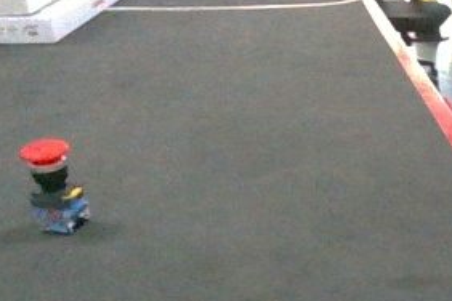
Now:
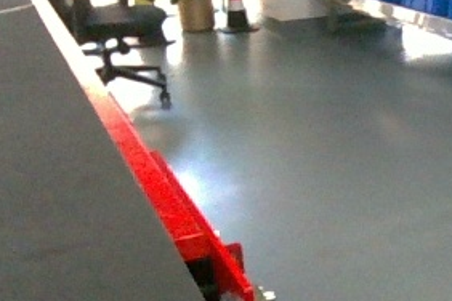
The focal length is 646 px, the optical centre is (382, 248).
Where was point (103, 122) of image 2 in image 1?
[445, 133]
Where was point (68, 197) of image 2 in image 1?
[422, 216]
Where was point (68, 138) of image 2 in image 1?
[411, 147]
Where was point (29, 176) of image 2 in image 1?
[380, 185]
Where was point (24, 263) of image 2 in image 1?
[390, 288]
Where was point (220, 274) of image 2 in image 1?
out of view
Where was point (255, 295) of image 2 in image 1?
out of view
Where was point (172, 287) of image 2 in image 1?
out of view
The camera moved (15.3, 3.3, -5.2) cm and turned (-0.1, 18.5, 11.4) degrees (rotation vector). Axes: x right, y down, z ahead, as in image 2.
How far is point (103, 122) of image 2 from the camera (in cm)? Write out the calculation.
Same point in image 1: (445, 133)
Lens distortion: small
With the camera's turn undone = (445, 133) rotated by (0.1, -18.5, -11.4) degrees = (210, 139)
Shift in x = 210 − 103 = 107 px
Pixels from centre = 210 − 382 = -172 px
Depth = (focal length × move right − pixels from centre × move ahead) ÷ shift = (646 × 15.3 − (-172) × (-5.2)) ÷ 107 = (9883.8 − 894.4) ÷ 107 = 8989.4 ÷ 107 = 84.0 cm
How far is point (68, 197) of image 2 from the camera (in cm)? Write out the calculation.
Same point in image 1: (422, 216)
Lens distortion: small
With the camera's turn undone = (422, 216) rotated by (0.1, -18.5, -11.4) degrees = (203, 228)
Shift in x = 203 − 68 = 135 px
Pixels from centre = 203 − 382 = -179 px
Depth = (focal length × move right − pixels from centre × move ahead) ÷ shift = (646 × 15.3 − (-179) × (-5.2)) ÷ 135 = (9883.8 − 930.8) ÷ 135 = 8953 ÷ 135 = 66.3 cm
